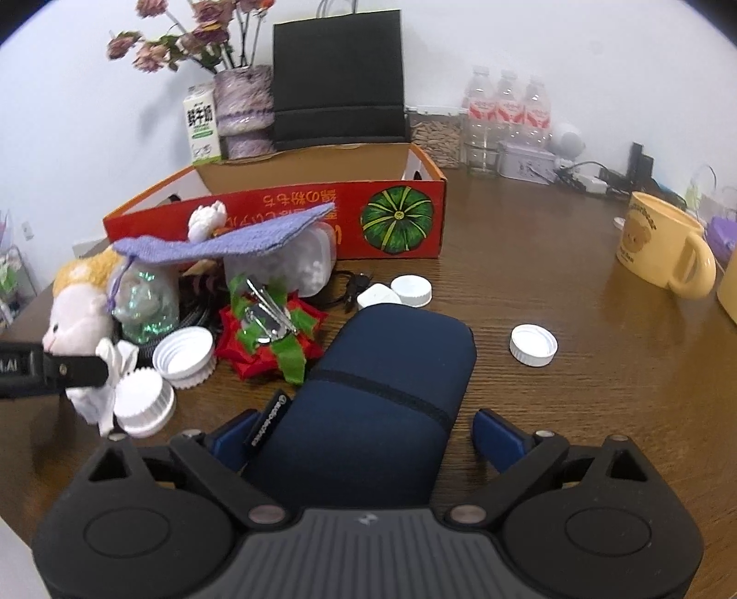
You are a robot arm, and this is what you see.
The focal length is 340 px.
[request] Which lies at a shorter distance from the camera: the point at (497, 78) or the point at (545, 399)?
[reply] The point at (545, 399).
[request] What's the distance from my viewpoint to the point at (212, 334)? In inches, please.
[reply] ~7.9 in.
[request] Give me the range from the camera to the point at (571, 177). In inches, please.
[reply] ~22.1 in.
